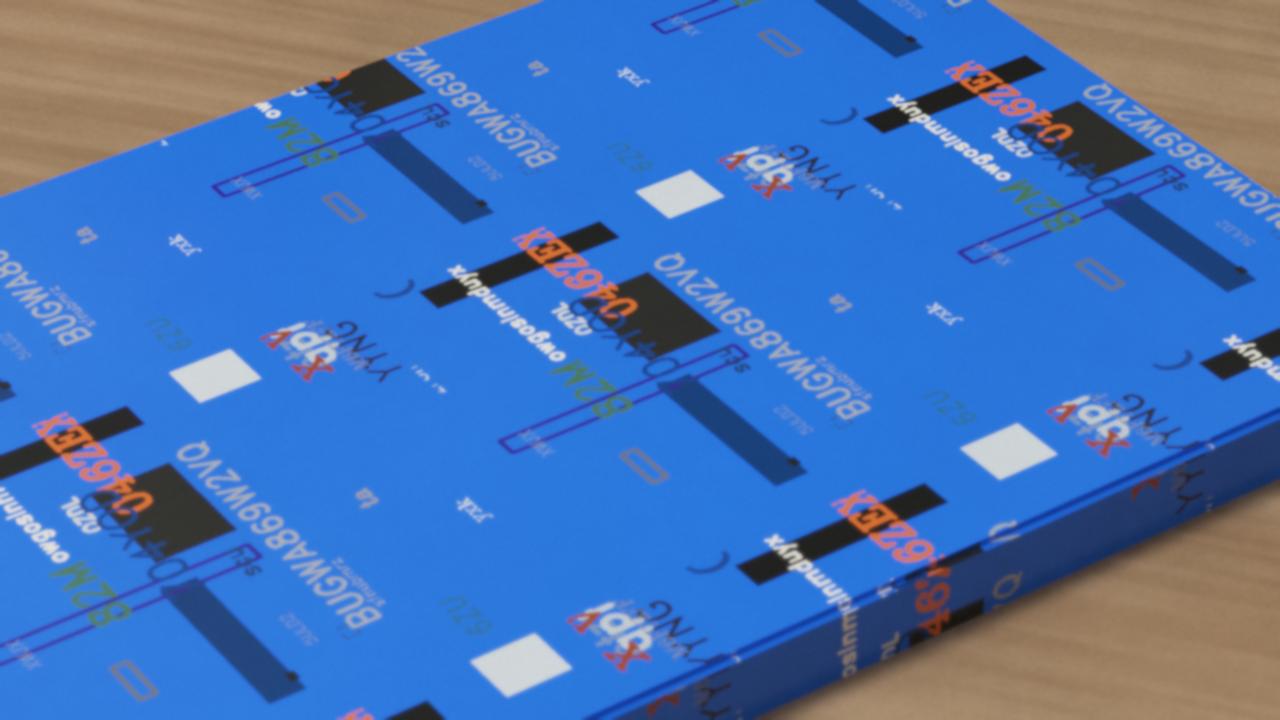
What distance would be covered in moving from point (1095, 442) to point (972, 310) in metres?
0.03

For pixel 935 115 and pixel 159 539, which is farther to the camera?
pixel 935 115

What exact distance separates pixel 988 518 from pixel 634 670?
5.3 cm

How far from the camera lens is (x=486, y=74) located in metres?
0.66

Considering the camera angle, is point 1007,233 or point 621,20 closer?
point 1007,233

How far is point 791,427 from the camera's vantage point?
0.59 m

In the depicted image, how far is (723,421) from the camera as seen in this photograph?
589 millimetres

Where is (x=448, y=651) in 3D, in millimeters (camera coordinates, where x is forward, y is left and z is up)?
(552, 23, -35)

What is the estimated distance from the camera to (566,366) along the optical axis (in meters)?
0.60

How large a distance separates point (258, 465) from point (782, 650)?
0.246ft

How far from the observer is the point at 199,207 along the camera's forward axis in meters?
0.63

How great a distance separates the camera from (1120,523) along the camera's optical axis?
0.58 metres

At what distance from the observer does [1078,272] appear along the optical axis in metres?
0.61

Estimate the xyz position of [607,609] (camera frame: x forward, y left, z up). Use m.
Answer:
(0.558, 0.004, -0.030)

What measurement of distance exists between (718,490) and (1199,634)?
6.3 cm

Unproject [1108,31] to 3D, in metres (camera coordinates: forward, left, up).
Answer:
(0.687, -0.070, 0.049)

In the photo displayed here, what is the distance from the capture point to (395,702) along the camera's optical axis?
1.786ft

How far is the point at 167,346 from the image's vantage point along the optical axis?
60.6 cm

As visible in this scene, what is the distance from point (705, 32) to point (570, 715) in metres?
0.16

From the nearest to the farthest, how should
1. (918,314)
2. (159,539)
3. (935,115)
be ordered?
1. (159,539)
2. (918,314)
3. (935,115)

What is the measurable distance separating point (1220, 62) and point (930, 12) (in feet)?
0.15

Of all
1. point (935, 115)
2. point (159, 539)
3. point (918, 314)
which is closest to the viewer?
point (159, 539)
